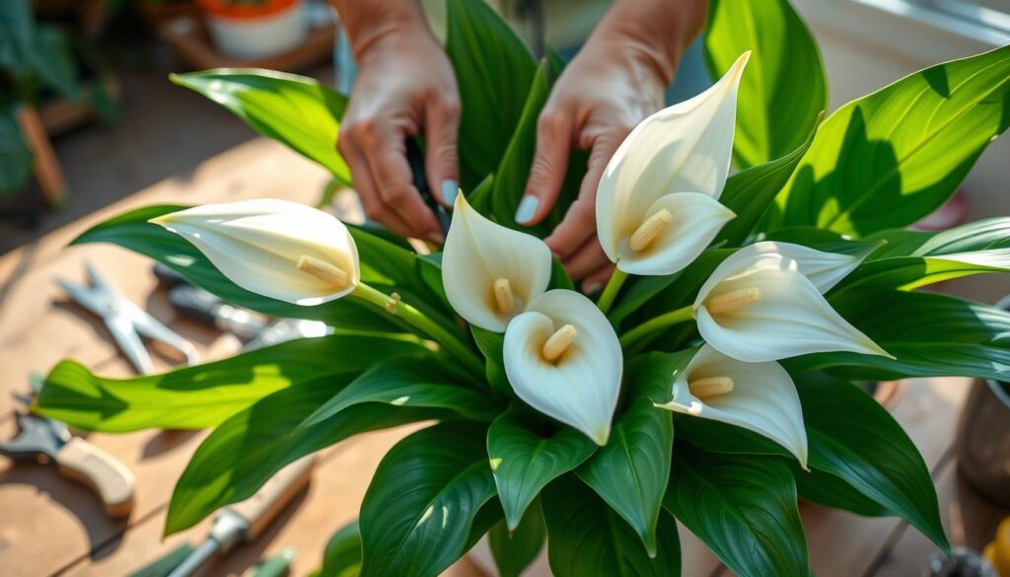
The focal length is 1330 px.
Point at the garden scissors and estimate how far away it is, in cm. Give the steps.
Location: (125, 321)
Edge pixels: (56, 279), (192, 364)
Span in the image = sqrt((192 - 56)^2 + (364 - 279)^2) = 160 px
Real span ≈ 16.1 cm
Depth = focal length * real span / span in the image = 1330 * 16.1 / 160 = 133.8 cm
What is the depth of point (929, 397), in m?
1.262
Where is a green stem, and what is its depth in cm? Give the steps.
Location: (421, 324)
Edge pixels: (359, 284), (482, 365)
Span in the image = sqrt((482 - 359)^2 + (365 - 284)^2) = 147 px
Real span ≈ 9.8 cm
Depth = focal length * real span / span in the image = 1330 * 9.8 / 147 = 88.7 cm
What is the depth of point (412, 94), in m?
1.018
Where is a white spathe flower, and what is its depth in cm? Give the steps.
Location: (671, 182)
Edge pixels: (624, 270), (748, 51)
Span in the image = sqrt((748 - 624)^2 + (270 - 51)^2) = 252 px
Real span ≈ 15.1 cm
Depth = focal length * real span / span in the image = 1330 * 15.1 / 252 = 79.7 cm
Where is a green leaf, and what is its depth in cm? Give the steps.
Location: (207, 385)
Edge pixels: (40, 412), (422, 348)
Span in the image = sqrt((422 - 40)^2 + (412 - 348)^2) = 387 px
Real span ≈ 27.8 cm
Depth = focal length * real span / span in the image = 1330 * 27.8 / 387 = 95.5 cm
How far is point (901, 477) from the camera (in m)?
0.854
